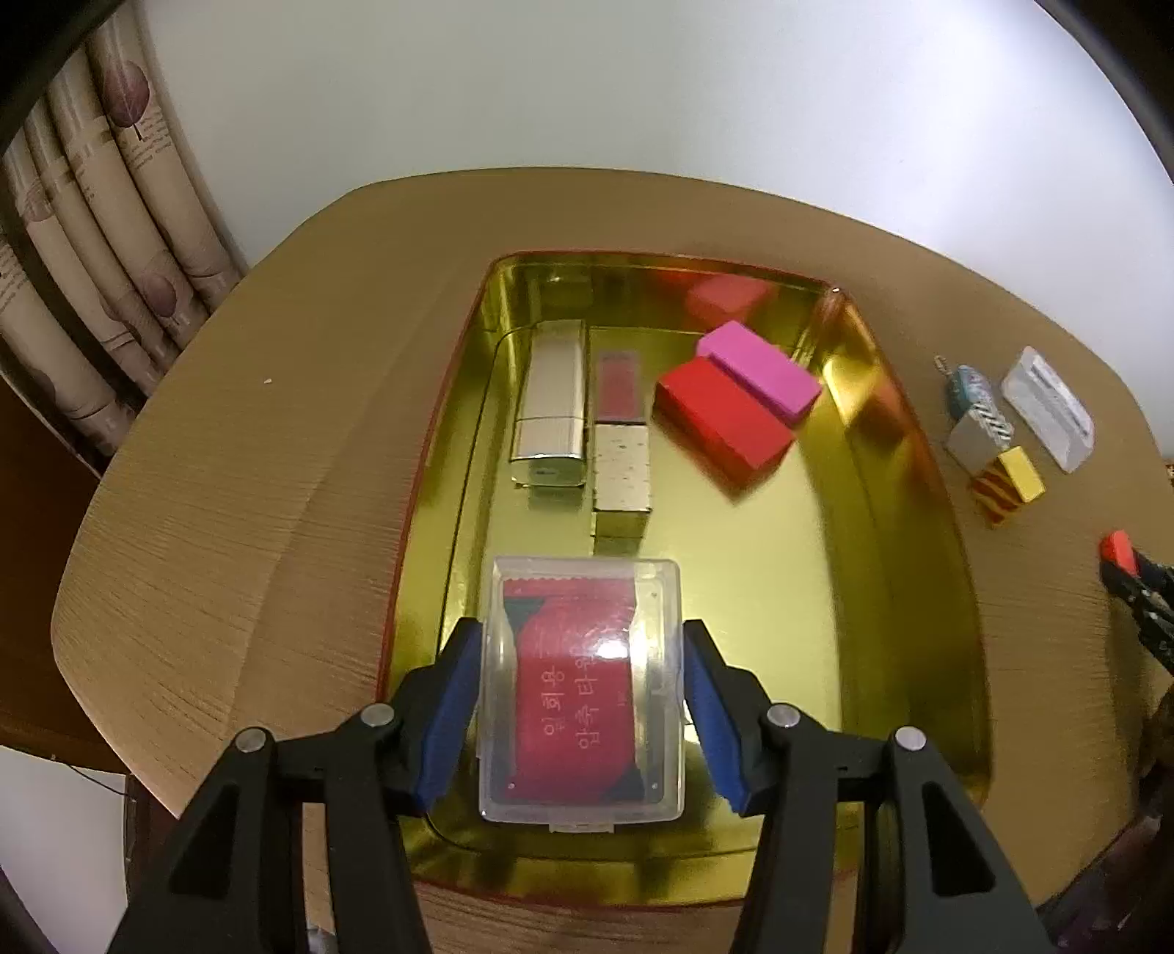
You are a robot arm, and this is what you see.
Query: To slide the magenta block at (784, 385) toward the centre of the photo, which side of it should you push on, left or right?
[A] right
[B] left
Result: [A] right
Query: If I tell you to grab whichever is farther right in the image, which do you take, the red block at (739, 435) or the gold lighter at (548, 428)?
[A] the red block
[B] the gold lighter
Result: [A] the red block
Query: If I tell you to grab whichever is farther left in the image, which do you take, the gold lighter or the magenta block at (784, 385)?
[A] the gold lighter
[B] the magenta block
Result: [A] the gold lighter
